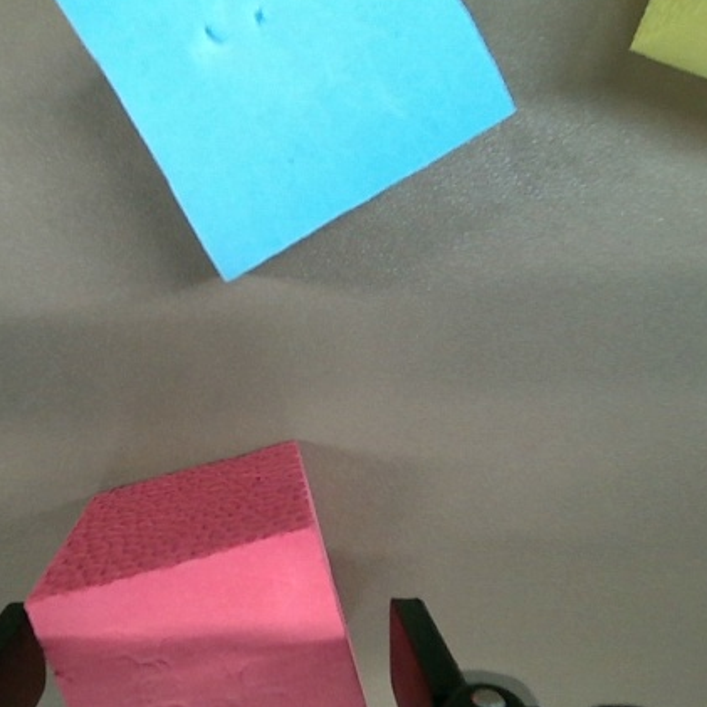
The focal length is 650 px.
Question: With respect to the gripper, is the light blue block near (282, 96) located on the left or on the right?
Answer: right

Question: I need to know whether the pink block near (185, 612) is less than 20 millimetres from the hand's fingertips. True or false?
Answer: False.

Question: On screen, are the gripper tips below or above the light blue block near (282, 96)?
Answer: Below.

